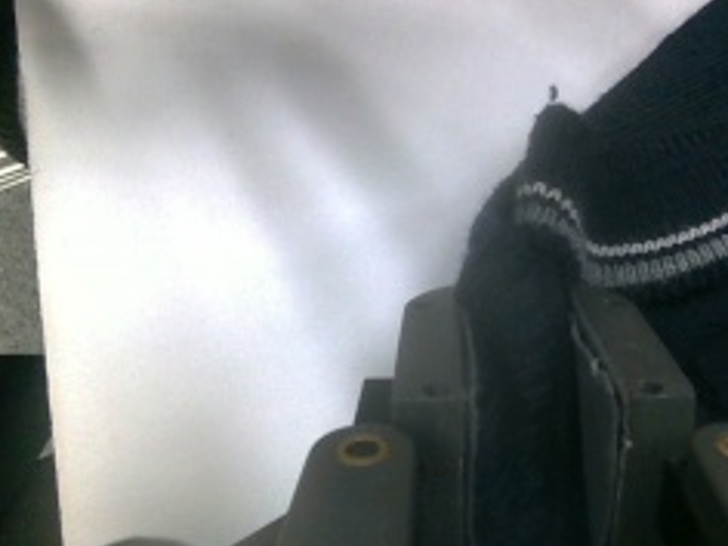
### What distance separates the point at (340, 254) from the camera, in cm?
Maybe 14.0 cm.

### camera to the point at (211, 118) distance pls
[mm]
Its depth is about 166 mm.

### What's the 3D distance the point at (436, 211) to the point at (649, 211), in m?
About 0.047 m apart.

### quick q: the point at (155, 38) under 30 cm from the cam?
Yes.

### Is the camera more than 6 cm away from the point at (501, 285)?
Yes.

